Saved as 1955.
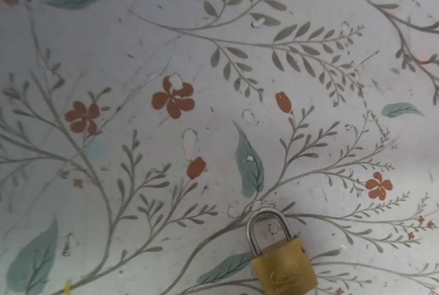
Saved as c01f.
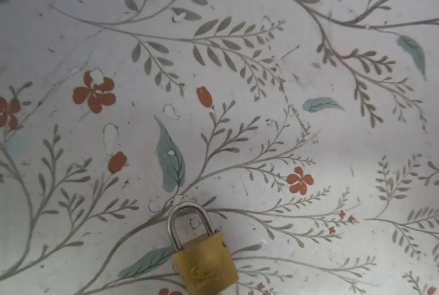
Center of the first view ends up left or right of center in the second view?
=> left
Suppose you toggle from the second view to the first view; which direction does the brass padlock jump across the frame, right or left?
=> right
